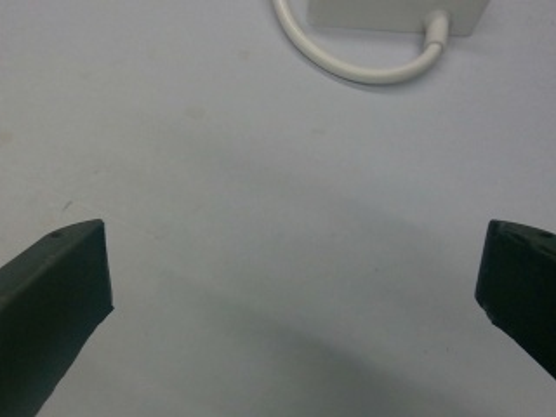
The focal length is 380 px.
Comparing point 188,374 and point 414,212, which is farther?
point 414,212

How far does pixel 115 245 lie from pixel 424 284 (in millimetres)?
123

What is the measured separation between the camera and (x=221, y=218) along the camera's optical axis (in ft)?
0.510

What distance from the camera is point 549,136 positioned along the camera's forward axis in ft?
0.586

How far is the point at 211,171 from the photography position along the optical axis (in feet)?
0.537

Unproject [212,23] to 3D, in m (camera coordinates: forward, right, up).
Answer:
(0.200, -0.035, 0.099)

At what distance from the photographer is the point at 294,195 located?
16.1cm

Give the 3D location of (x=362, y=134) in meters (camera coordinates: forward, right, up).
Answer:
(0.174, 0.038, 0.034)

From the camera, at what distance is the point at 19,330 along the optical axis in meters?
0.058

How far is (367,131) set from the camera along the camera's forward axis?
175 millimetres

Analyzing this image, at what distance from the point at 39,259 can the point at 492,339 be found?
148 mm

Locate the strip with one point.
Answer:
(402, 14)

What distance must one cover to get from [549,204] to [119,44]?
8.50 inches

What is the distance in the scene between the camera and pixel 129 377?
5.10 inches

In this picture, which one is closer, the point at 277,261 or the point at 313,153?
the point at 277,261

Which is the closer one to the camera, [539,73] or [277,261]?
[277,261]

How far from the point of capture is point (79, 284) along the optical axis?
73 millimetres

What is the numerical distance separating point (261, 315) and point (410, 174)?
8.8cm
